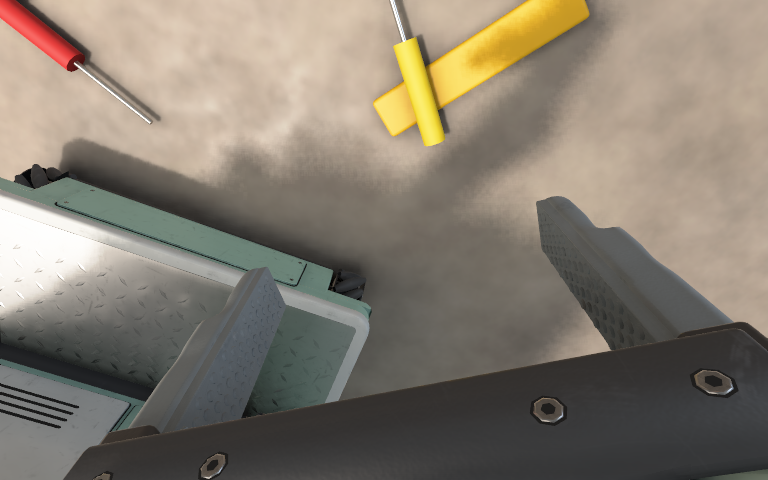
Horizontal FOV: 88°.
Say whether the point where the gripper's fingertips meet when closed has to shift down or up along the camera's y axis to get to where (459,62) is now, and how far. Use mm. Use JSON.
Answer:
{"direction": "up", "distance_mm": 248}

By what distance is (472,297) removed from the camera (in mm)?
723

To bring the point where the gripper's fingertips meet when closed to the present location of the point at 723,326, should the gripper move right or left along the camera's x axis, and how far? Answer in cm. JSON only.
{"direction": "right", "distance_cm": 5.4}

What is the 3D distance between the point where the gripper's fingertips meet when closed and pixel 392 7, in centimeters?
46.4

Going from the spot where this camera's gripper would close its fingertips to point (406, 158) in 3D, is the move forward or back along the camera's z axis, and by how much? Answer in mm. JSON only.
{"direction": "forward", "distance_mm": 468}

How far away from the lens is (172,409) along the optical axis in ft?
0.313

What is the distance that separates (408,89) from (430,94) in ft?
0.100

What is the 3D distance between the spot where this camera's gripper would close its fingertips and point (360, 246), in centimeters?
54.0

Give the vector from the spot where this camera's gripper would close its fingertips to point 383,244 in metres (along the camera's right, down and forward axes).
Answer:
(-0.008, 0.001, 0.534)

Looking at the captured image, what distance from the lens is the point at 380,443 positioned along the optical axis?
0.188ft

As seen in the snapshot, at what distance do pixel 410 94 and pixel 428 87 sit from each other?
0.084 ft

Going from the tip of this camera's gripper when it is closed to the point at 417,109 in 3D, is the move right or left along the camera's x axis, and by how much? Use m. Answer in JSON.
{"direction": "right", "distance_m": 0.039}

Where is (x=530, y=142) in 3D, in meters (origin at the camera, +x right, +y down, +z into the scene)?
(0.219, -0.145, 0.599)

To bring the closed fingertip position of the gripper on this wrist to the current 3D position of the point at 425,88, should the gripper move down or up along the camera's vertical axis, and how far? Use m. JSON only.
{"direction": "up", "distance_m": 0.209}

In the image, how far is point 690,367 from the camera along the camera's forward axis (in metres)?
0.054

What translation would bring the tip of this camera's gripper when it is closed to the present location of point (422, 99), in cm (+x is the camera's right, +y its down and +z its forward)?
(4.5, -19.6, 38.8)

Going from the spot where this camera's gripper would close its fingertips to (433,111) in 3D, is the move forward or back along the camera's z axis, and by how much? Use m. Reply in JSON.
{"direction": "forward", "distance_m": 0.398}

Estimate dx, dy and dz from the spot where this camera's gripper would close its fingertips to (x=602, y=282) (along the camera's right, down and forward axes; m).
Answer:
(0.045, 0.004, -0.057)

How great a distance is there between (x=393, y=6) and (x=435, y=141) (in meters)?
0.177

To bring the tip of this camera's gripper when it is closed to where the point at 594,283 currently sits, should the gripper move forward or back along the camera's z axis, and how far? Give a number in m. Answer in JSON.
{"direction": "back", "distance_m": 0.052}
